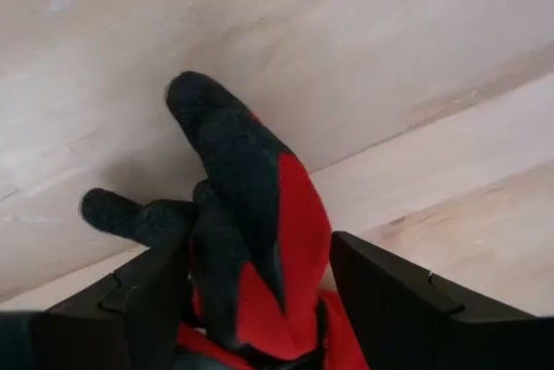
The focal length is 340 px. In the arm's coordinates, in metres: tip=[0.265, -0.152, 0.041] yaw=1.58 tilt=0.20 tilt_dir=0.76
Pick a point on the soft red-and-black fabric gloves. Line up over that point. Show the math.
Soft red-and-black fabric gloves: pixel (250, 240)
Spot straight below the gripper: (263, 249)
Offset right in the picture ≈ -0.007 m
Offset up in the picture ≈ 0.012 m
Picture right, in the arm's axes = (cos(yaw), sin(yaw)) = (cos(1.58), sin(1.58)) = (-0.009, 1.000)
Picture up, in the arm's axes = (-sin(yaw), cos(yaw)) = (-1.000, -0.009)
Move = offset right * picture right + offset up * picture up = -0.007 * (-0.009, 1.000) + 0.012 * (-1.000, -0.009) = (-0.012, -0.007) m
New position = tip + move = (0.265, -0.152) + (-0.012, -0.007) = (0.253, -0.159) m
Length of the move = sqrt((-0.012)^2 + (-0.007)^2) = 0.014 m
Lined up to begin with (within 0.02 m)? 0.014 < 0.02, so yes
